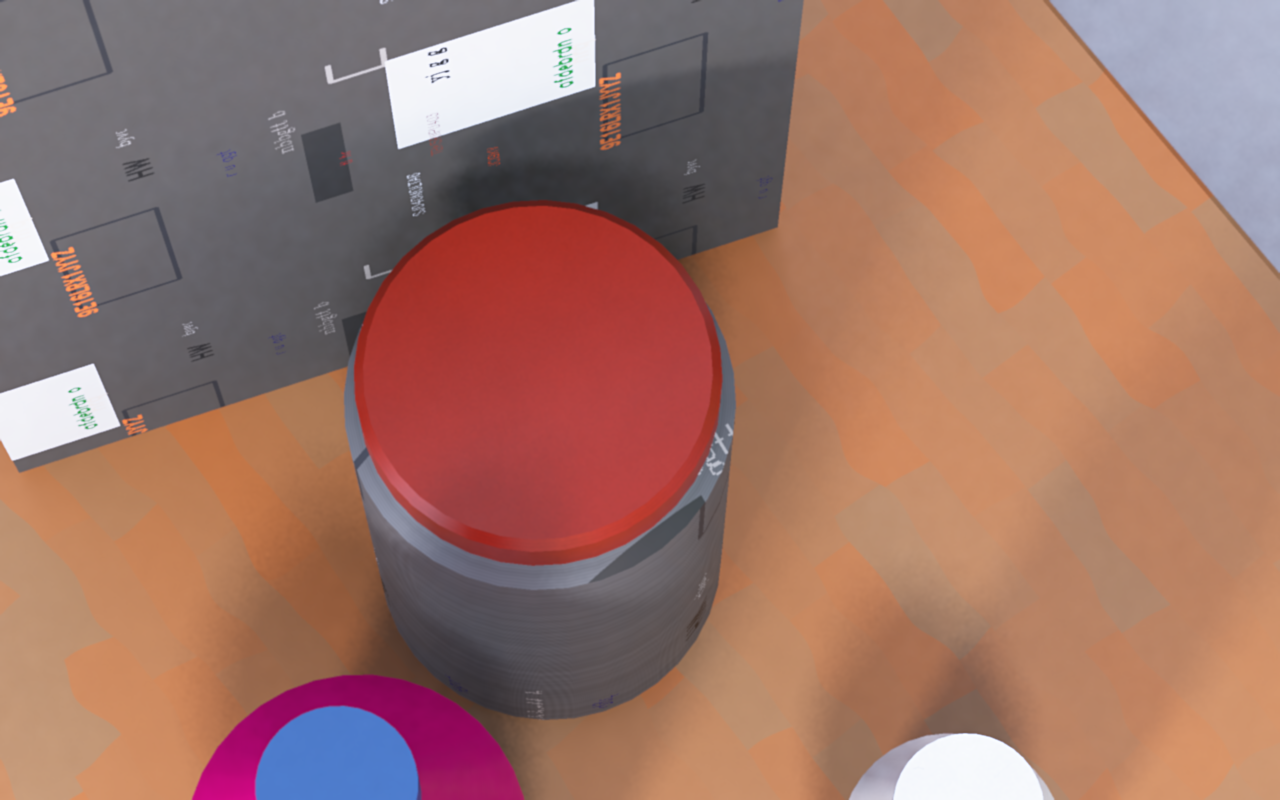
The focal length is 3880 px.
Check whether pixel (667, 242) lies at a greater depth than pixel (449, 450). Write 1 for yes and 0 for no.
1

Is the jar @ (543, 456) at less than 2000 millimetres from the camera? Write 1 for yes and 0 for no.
1

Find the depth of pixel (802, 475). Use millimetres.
929 millimetres

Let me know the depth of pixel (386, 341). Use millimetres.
782 millimetres

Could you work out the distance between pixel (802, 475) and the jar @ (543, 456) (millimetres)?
165 millimetres

